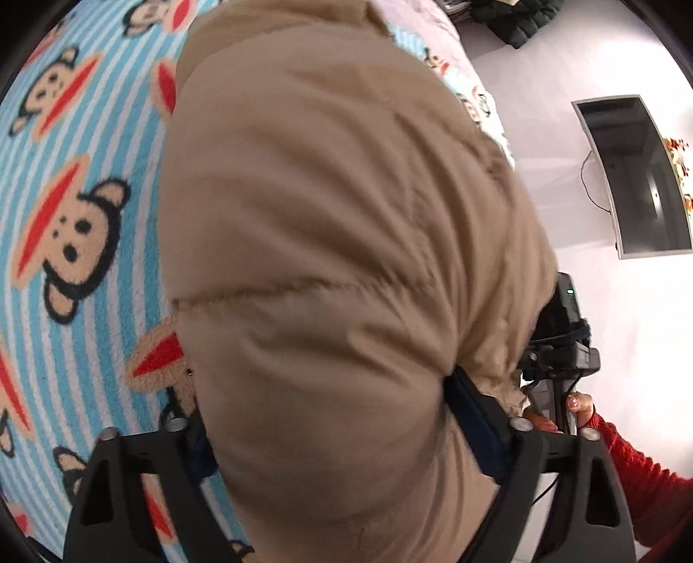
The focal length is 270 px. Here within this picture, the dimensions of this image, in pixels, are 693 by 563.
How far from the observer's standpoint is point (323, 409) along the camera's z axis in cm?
6.6

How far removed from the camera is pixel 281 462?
0.065m

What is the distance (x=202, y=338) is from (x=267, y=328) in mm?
21

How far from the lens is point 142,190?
0.318ft

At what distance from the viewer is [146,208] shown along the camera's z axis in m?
0.099

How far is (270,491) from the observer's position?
0.066 metres

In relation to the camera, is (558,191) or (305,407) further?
(558,191)

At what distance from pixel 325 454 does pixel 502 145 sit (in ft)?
1.825

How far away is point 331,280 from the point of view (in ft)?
0.217

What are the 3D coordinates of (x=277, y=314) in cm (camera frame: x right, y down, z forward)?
(-1.7, 0.4, 6.3)

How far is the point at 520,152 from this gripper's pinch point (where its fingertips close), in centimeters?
134.9

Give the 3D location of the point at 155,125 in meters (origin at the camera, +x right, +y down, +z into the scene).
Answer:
(-0.108, -0.095, 0.097)

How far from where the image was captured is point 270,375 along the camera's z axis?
63mm

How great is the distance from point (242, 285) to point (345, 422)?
0.045m

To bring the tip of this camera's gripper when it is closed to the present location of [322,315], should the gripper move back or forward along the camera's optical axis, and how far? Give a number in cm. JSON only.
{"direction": "back", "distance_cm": 6.6}

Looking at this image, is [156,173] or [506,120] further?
[506,120]

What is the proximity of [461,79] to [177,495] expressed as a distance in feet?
2.012

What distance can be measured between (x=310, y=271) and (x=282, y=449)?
0.164ft

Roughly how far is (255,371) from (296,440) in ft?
0.074

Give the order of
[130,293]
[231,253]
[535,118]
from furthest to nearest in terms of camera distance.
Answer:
1. [535,118]
2. [130,293]
3. [231,253]

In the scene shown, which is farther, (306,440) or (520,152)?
(520,152)

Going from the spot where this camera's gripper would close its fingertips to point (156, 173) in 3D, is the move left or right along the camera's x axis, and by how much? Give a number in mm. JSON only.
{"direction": "left", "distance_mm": 99}

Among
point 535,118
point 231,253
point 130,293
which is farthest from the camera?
point 535,118

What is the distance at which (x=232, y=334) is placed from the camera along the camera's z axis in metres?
0.064

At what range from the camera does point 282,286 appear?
0.210 ft

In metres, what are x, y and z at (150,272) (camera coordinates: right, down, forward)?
(-0.094, -0.011, 0.101)

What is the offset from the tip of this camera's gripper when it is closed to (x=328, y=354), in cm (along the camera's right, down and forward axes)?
(-0.5, -2.0, -6.5)
